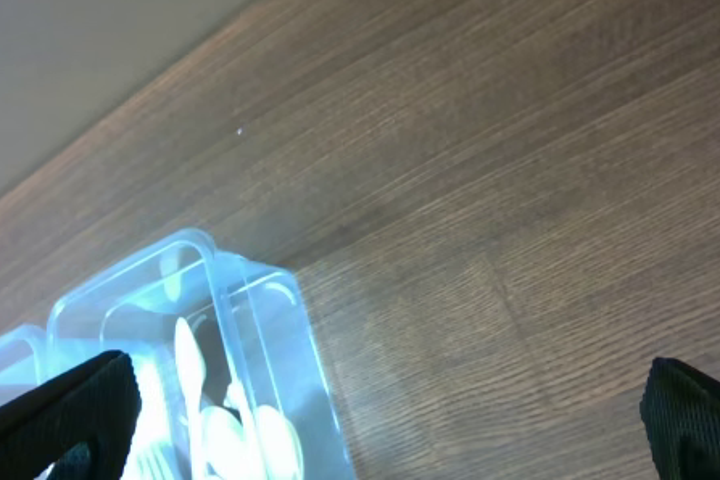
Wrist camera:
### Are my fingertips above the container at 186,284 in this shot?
No.

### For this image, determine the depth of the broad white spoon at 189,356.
Its depth is about 38.1 centimeters.

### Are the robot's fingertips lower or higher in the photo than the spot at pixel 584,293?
In the photo, the robot's fingertips appear lower than the spot at pixel 584,293.

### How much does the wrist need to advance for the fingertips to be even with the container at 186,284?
22.7 centimeters along the approach axis.

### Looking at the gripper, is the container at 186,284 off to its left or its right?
Hmm, left.

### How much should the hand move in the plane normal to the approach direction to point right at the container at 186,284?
Shift 14.2 centimeters to the left and 13.9 centimeters down.

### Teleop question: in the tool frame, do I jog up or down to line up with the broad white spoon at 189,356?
Shift down.

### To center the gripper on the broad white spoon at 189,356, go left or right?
Left, as far as I can tell.

